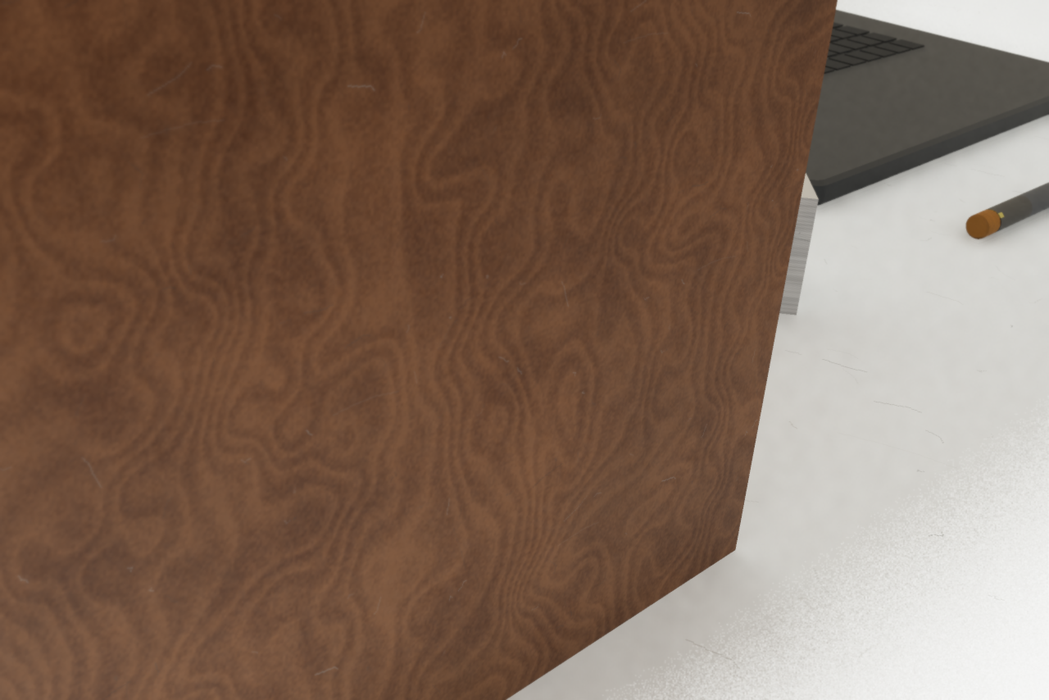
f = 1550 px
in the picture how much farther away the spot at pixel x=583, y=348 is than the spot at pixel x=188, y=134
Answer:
around 4.0 inches
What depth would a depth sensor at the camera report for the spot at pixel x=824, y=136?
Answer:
around 29.5 inches
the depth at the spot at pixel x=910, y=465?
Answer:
around 18.5 inches
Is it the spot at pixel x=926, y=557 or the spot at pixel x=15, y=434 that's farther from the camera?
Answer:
the spot at pixel x=926, y=557
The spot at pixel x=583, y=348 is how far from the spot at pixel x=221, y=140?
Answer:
around 4.5 inches
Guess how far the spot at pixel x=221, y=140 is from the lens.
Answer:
around 8.9 inches
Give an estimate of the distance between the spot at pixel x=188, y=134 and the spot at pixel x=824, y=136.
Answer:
around 22.3 inches
